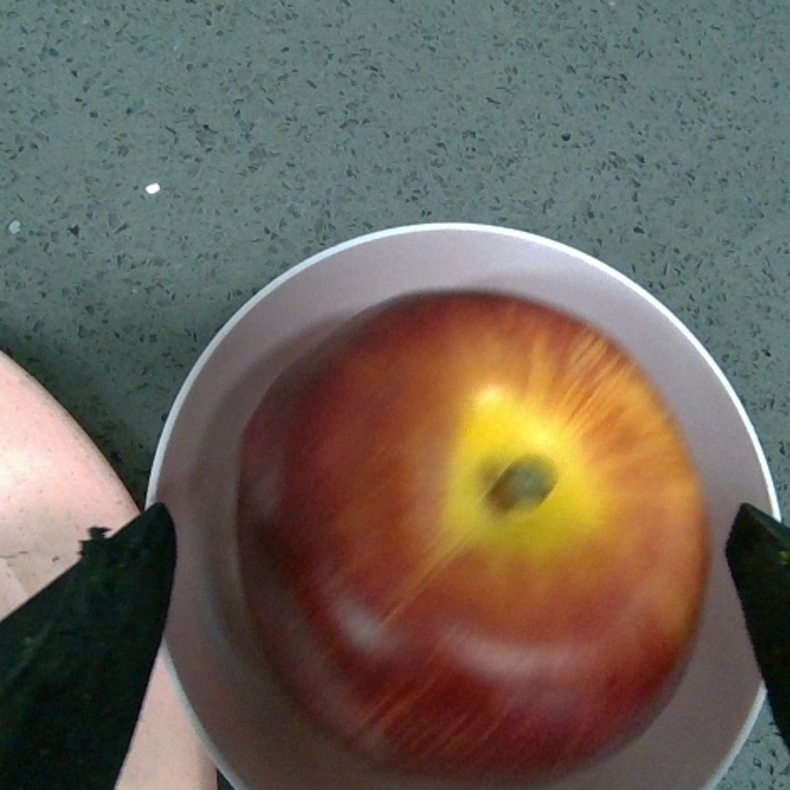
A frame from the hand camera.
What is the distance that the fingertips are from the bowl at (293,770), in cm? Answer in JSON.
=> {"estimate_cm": 4.8}
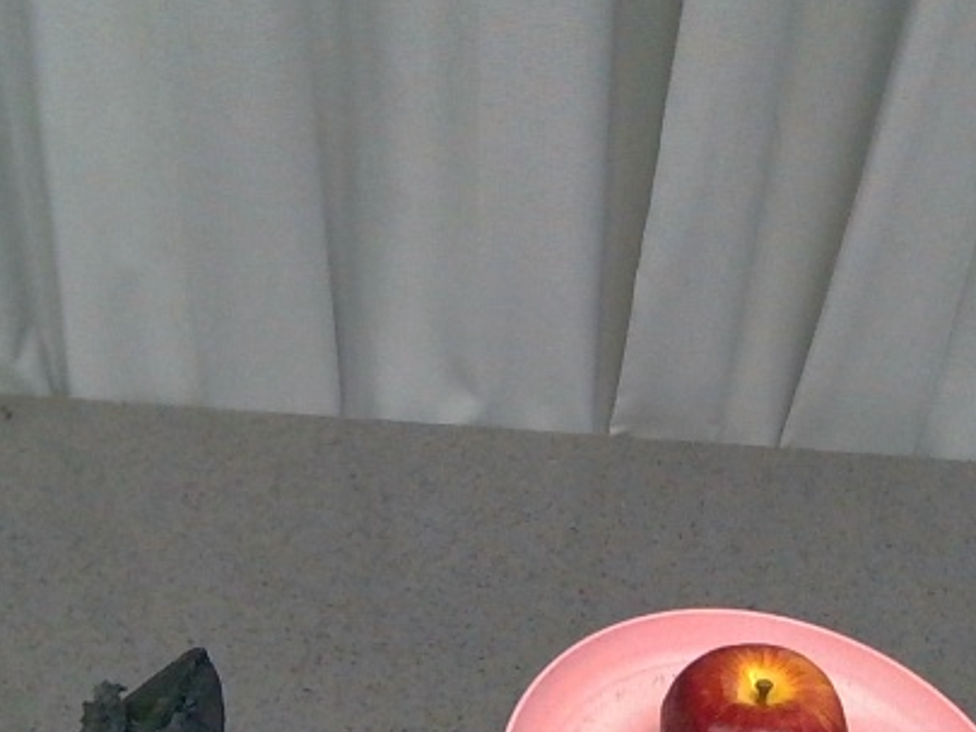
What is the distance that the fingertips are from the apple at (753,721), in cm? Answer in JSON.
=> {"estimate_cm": 29.5}
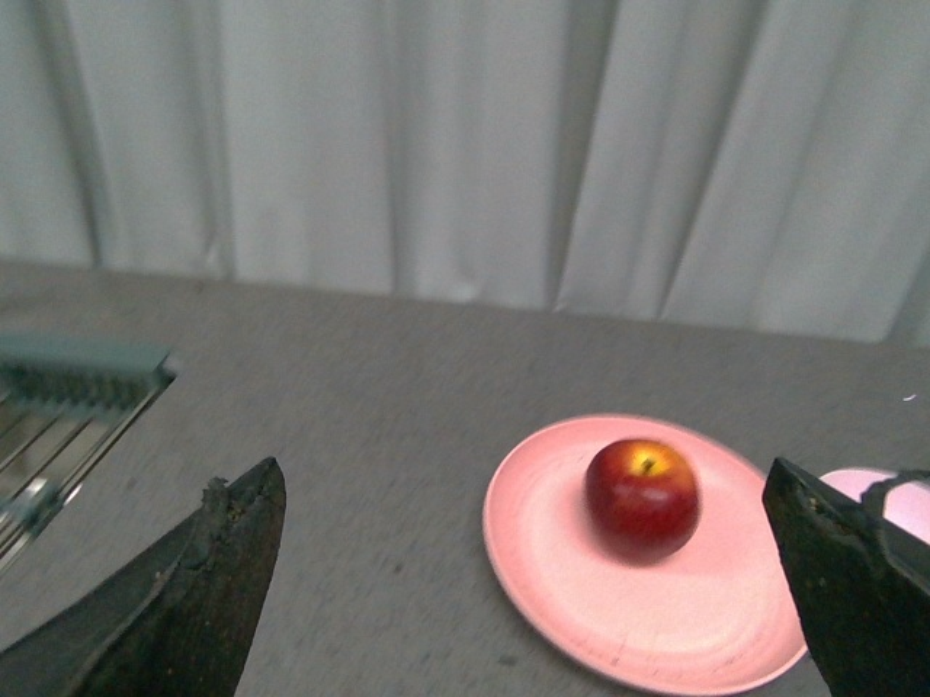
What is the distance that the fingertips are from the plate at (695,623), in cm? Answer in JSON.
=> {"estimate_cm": 33.9}
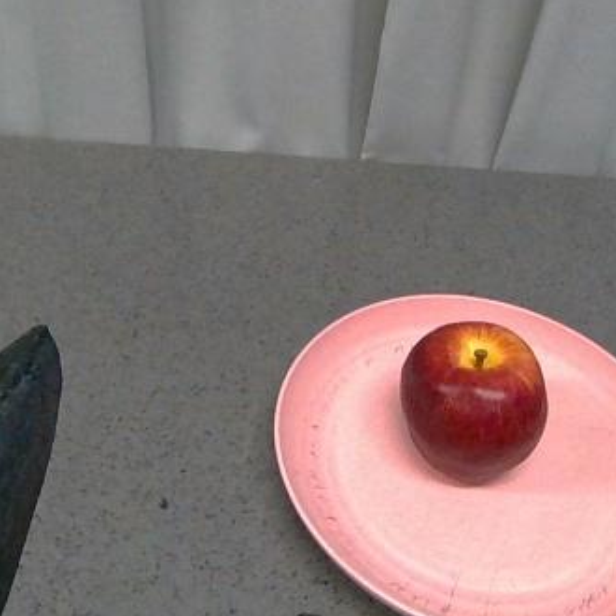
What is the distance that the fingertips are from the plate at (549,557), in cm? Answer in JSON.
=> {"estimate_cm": 33.3}
